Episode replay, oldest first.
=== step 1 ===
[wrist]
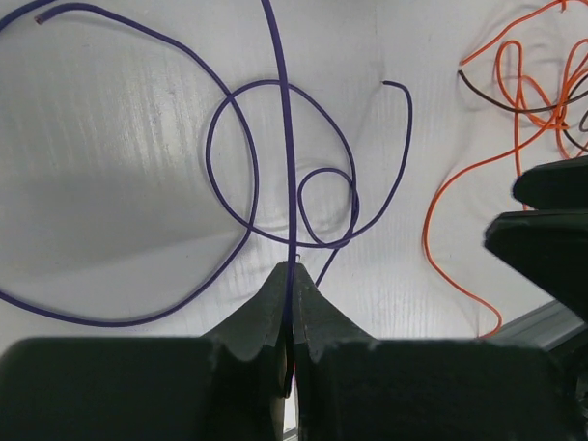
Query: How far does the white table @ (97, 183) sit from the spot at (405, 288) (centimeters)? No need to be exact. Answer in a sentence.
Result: I get 17 cm.
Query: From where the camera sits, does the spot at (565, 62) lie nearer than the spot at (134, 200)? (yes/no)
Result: No
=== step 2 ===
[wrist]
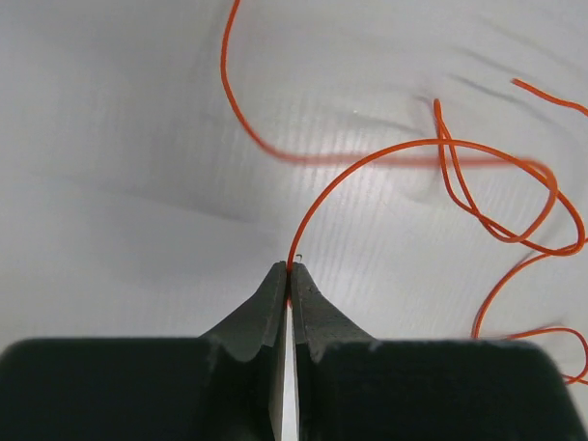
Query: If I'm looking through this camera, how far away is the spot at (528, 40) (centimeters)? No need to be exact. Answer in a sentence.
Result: It's about 16 cm away.
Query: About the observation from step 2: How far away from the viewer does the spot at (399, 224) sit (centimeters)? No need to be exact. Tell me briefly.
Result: Roughly 17 cm.
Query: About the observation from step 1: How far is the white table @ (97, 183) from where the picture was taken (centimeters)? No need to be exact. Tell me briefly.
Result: Depth: 13 cm.
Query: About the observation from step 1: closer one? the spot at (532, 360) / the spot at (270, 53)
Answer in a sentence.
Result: Pretty sure it's the spot at (532, 360).
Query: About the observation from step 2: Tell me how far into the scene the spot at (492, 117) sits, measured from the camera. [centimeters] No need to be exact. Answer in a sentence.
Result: The depth is 16 cm.
